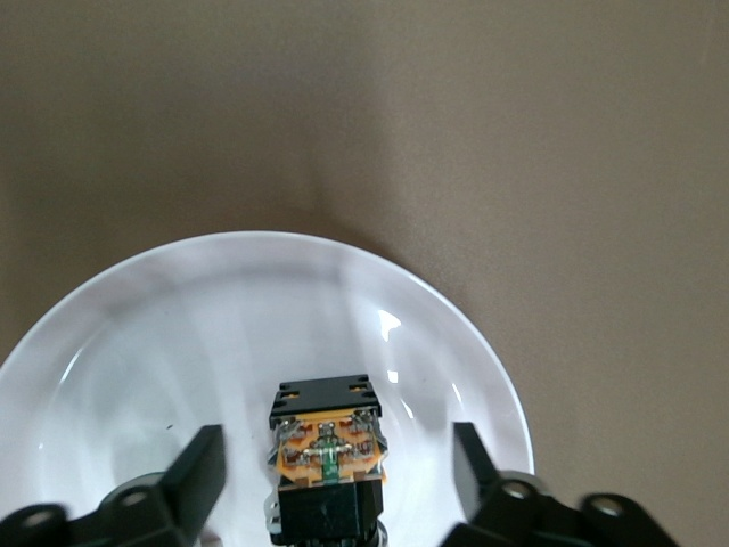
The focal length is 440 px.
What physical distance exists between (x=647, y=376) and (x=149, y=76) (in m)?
0.210

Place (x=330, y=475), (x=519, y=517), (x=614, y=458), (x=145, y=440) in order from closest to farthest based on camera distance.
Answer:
1. (x=519, y=517)
2. (x=330, y=475)
3. (x=145, y=440)
4. (x=614, y=458)

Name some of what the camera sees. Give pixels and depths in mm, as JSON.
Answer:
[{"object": "small white plate", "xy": [228, 319], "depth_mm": 149}, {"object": "orange switch", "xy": [328, 456], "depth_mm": 132}]

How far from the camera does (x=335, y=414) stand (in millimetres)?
133

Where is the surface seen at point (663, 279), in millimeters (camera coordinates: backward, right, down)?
(-166, 113, 2)

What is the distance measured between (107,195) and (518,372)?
158 millimetres

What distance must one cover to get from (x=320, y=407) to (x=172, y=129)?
103mm

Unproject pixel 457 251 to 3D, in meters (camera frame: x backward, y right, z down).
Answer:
(-0.158, 0.032, -0.009)

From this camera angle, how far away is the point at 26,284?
0.147 meters

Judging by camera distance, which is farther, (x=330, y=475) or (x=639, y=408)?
(x=639, y=408)

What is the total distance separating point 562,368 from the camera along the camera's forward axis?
0.167 meters

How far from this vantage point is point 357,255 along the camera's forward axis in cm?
13.9

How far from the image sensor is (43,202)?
0.144 m

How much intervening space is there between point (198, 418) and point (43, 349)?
53mm

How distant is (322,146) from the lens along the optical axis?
15.0 centimetres

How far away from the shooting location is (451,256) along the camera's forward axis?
0.158m

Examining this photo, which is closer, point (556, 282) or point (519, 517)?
point (519, 517)

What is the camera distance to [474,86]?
0.152 metres
